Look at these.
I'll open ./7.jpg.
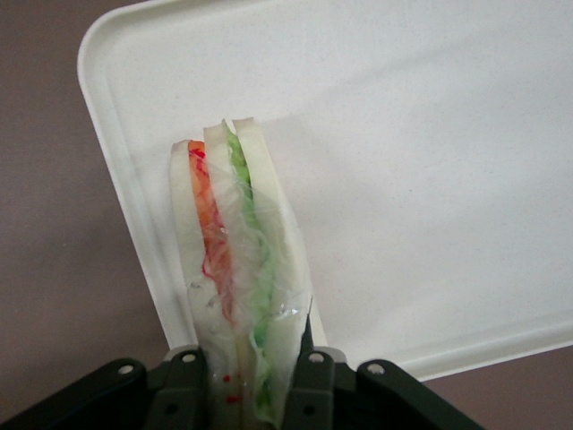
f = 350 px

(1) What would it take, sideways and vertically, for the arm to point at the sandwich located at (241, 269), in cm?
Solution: left: 0.5 centimetres / up: 4.0 centimetres
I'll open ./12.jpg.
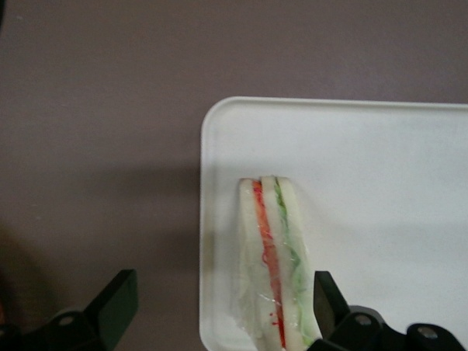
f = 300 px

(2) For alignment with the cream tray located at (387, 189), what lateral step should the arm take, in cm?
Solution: right: 14.3 centimetres
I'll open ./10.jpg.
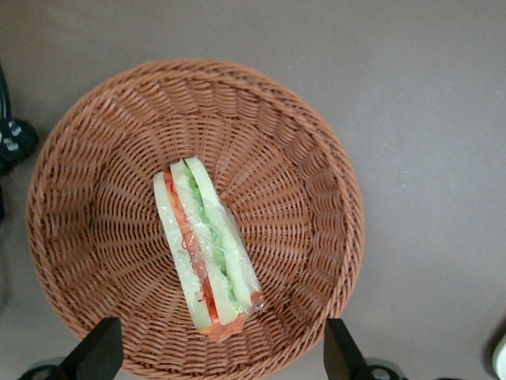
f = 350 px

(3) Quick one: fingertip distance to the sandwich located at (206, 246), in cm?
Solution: 9.7 centimetres
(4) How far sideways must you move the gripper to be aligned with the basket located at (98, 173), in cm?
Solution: left: 13.4 centimetres
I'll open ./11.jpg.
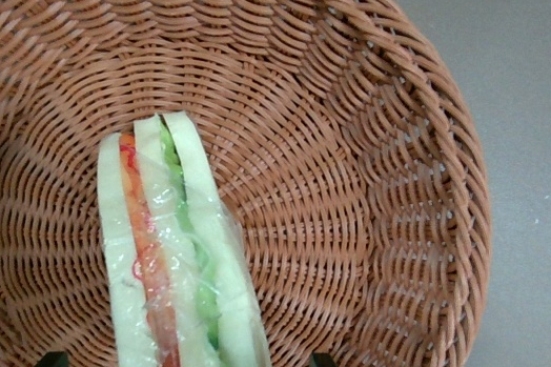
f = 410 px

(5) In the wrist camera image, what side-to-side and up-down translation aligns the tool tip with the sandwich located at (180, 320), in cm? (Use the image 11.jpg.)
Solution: left: 0.2 centimetres / up: 2.8 centimetres
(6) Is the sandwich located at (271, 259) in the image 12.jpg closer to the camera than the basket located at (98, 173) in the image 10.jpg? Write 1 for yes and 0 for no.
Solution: 1
